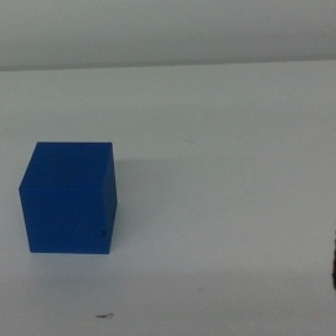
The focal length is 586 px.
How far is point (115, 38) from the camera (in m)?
0.65
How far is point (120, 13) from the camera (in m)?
0.63
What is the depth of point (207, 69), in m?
0.58
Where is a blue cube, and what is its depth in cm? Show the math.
Position in the image: (68, 197)
Edges: (67, 143), (67, 252)
Size in the image = 252 - 143 = 109 px
True size ~ 6.7 cm
Distance = focal length * true size / size in the image = 586 * 6.7 / 109 = 36.0 cm
